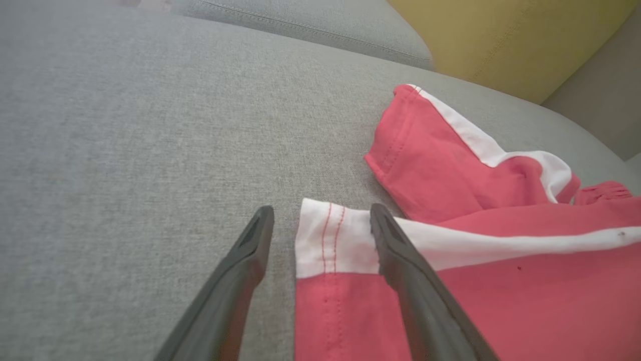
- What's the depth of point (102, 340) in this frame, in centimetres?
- Around 7.6 cm
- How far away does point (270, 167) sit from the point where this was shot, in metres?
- Around 0.136 m
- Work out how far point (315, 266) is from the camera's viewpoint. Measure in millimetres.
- Around 106 mm
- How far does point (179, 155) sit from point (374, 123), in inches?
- Around 5.4 in
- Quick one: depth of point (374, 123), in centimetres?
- Around 19.3 cm
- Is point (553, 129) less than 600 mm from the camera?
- Yes
